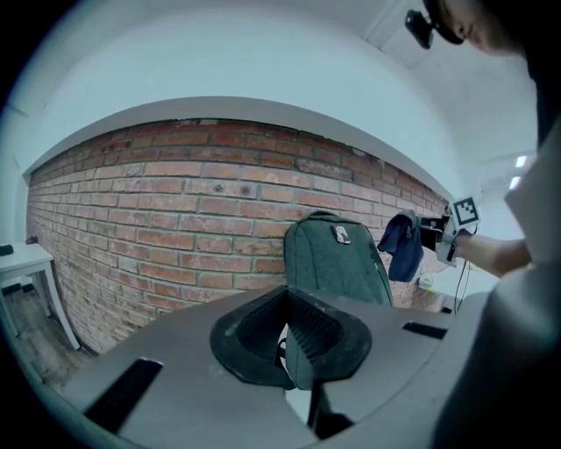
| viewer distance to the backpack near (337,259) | 11.1 inches |
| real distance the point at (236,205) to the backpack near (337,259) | 12.6 inches |
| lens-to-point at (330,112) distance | 11.9 inches |
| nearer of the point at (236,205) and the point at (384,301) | the point at (384,301) |
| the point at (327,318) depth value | 2.5 inches |
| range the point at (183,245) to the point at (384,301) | 21.8 inches |
